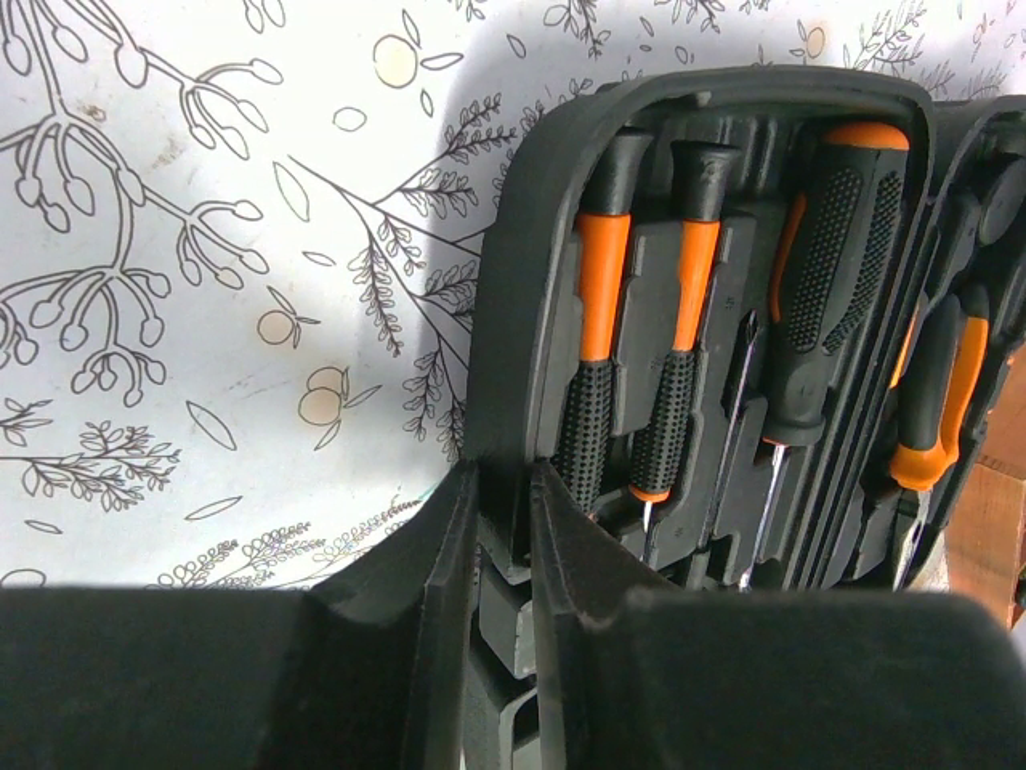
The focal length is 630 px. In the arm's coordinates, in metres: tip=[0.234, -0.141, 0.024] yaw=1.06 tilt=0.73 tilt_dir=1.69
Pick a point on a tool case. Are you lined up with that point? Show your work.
Tool case: at (521, 273)
Where the gripper would land if lowered vertically: (468, 446)
Error right in the image: about 0.002 m
Error up in the image: about 0.050 m
Image right, in the arm's axes = (cos(yaw), sin(yaw)) = (cos(1.06), sin(1.06)) = (0.489, 0.872)
Image up, in the arm's axes = (-sin(yaw), cos(yaw)) = (-0.872, 0.489)
Move = error right * image right + error up * image up = 0.002 * (0.489, 0.872) + 0.050 * (-0.872, 0.489) = (-0.043, 0.026) m
Goal = tip + move = (0.234, -0.141) + (-0.043, 0.026) = (0.191, -0.115) m
Length of the move = sqrt((-0.043)^2 + 0.026^2) = 0.050 m
Lined up (within 0.02 m)? 0.050 >= 0.02, so no
